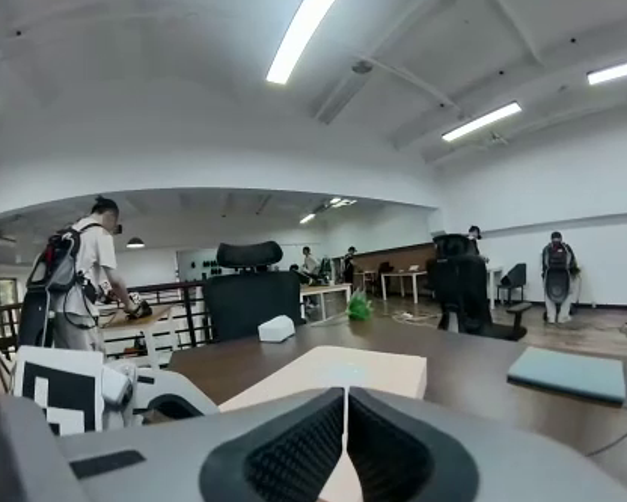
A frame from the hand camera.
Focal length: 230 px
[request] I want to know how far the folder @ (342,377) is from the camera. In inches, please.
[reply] 13.4 in
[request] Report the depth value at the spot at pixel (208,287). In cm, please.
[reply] 108.1 cm
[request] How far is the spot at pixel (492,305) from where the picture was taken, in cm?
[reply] 332.0 cm
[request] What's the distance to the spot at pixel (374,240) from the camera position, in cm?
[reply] 566.9 cm
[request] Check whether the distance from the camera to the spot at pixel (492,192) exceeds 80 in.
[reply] yes
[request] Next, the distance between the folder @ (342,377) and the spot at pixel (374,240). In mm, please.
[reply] 5559 mm
